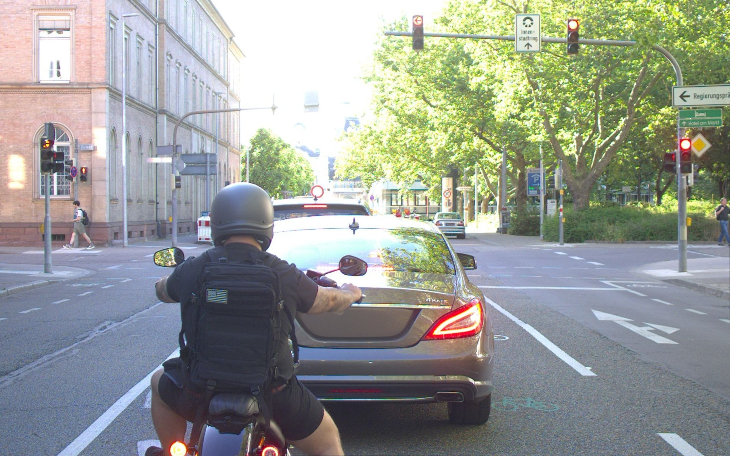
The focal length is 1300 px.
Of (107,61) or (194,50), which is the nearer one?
(107,61)

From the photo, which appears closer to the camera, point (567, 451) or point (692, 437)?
point (567, 451)

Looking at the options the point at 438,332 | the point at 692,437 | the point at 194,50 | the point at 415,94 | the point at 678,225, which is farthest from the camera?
the point at 415,94

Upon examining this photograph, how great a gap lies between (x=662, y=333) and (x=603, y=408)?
252 inches

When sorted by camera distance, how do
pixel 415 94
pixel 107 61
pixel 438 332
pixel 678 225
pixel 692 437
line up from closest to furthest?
pixel 438 332
pixel 692 437
pixel 107 61
pixel 678 225
pixel 415 94

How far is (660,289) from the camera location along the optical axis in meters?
25.2

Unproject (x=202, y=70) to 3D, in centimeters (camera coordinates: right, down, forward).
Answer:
(-870, -826, 7106)

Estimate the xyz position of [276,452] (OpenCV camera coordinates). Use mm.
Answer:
(-319, 841, 4810)

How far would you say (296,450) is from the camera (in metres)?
5.23

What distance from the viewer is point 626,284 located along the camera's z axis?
26296 mm

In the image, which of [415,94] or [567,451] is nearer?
[567,451]

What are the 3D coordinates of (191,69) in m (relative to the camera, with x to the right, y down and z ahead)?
(-8.76, -7.82, 66.60)

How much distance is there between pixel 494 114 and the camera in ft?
230

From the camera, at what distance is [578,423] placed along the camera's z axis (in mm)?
9159

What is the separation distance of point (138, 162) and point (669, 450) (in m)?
42.0

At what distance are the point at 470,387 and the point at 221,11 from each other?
239ft

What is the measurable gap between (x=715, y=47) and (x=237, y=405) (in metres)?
47.5

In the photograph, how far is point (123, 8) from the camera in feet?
163

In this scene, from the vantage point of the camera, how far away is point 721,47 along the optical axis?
49.4m

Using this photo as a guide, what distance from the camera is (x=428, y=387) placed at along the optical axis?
7.87 m

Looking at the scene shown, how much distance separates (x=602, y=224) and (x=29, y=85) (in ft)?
78.2

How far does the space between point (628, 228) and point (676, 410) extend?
146 feet

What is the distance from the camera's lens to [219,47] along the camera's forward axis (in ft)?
261
